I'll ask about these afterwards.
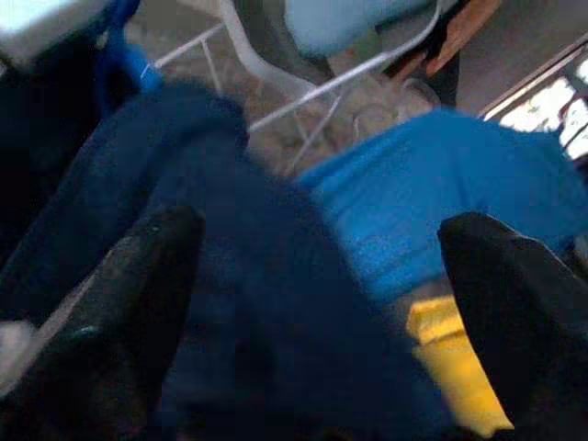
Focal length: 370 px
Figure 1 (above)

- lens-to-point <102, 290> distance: 6 centimetres
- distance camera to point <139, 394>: 7 centimetres
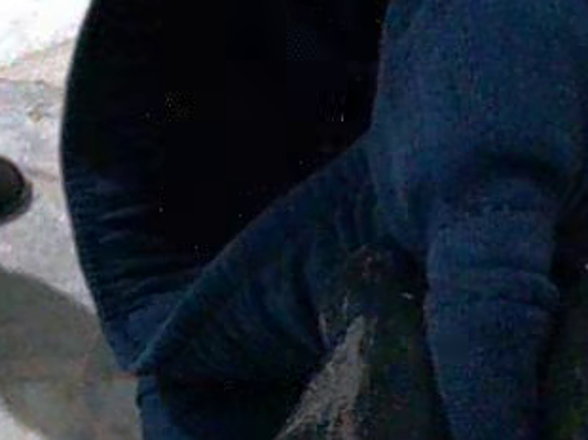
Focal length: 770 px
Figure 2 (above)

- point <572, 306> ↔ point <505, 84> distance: 2 centimetres
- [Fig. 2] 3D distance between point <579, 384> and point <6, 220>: 80 centimetres
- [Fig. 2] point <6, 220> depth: 80 centimetres
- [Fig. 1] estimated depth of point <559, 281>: 6 centimetres
